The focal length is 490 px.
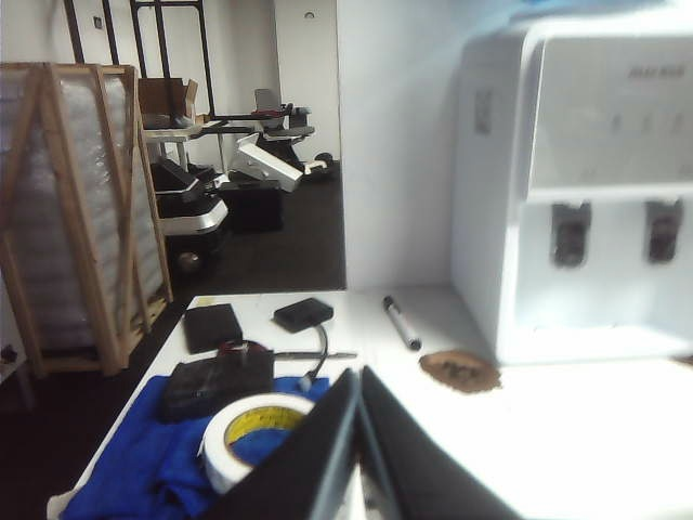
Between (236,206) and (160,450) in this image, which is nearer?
(160,450)

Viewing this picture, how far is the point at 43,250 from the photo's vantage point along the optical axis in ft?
6.082

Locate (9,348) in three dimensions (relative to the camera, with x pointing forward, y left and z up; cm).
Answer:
(167.8, 117.9, -29.6)

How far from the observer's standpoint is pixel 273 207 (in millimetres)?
3849

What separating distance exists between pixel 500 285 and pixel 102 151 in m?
1.901

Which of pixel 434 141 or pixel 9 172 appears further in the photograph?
pixel 9 172

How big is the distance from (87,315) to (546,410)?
1932mm

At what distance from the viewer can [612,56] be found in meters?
0.447

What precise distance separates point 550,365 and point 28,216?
1882mm

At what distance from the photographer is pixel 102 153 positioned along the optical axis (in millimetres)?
1978

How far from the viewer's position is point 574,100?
1.510 ft

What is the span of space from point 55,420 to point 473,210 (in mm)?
1678

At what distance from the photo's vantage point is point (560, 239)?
1.749 ft

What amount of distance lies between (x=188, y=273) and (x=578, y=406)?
8.958 feet

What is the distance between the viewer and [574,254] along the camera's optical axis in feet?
1.773

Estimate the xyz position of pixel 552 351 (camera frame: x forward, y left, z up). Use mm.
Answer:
(596, -238, -109)

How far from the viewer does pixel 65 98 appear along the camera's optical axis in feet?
5.639

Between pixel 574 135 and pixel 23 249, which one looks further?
pixel 23 249

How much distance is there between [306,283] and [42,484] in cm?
161.0

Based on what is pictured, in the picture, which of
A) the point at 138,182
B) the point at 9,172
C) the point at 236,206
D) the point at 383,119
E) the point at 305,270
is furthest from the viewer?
the point at 236,206

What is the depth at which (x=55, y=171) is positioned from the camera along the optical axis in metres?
1.732

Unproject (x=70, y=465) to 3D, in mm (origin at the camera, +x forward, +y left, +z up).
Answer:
(1492, 861, -617)

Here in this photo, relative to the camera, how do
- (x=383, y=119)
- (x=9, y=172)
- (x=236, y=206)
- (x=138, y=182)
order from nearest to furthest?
(x=383, y=119) → (x=9, y=172) → (x=138, y=182) → (x=236, y=206)
